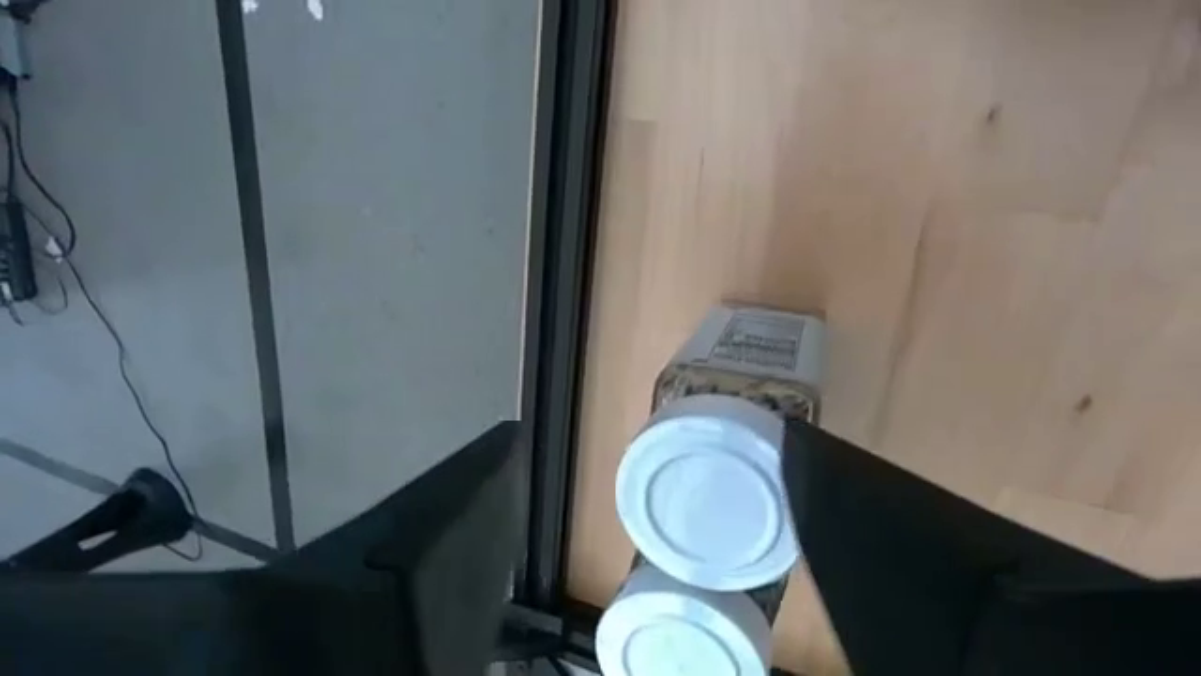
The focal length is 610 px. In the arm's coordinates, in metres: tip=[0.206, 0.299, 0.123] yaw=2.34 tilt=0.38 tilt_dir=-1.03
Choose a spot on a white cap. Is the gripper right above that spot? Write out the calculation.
White cap: pixel (702, 504)
Going straight down, the gripper lands at: (697, 400)
Offset right in the image ≈ 0.004 m
Offset up in the image ≈ -0.020 m
Image right, in the arm's axes = (cos(yaw), sin(yaw)) = (cos(2.34), sin(2.34)) = (-0.696, 0.718)
Image up, in the arm's axes = (-sin(yaw), cos(yaw)) = (-0.718, -0.696)
Move = offset right * image right + offset up * image up = 0.004 * (-0.696, 0.718) + (-0.020) * (-0.718, -0.696) = (0.012, 0.017) m
New position = tip + move = (0.206, 0.299) + (0.012, 0.017) = (0.218, 0.316) m
Length of the move = sqrt(0.012^2 + 0.017^2) = 0.021 m
Lined up (within 0.02 m)? 0.021 >= 0.02, so no
